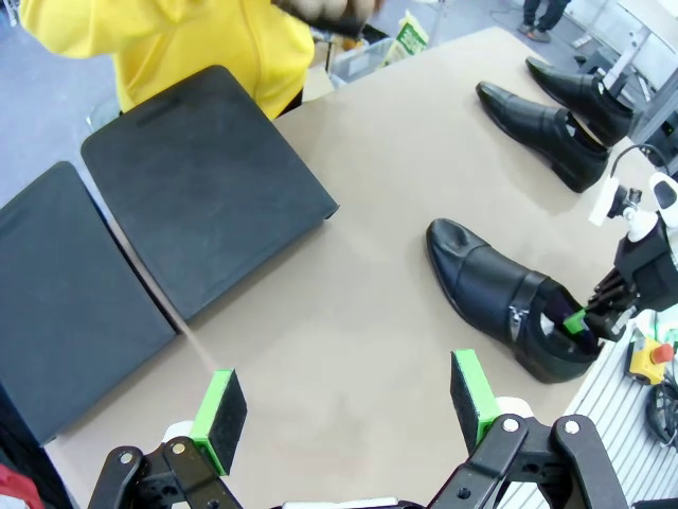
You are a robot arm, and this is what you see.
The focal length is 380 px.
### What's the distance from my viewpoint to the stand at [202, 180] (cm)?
roughly 40.5 centimetres

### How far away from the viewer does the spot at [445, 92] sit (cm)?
roughly 64.2 centimetres

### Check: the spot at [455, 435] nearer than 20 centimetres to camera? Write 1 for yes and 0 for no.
0

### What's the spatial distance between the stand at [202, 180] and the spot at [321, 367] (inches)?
roughly 9.8 inches

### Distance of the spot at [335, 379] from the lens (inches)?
roughly 16.7 inches

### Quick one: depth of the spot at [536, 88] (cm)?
roughly 69.9 centimetres

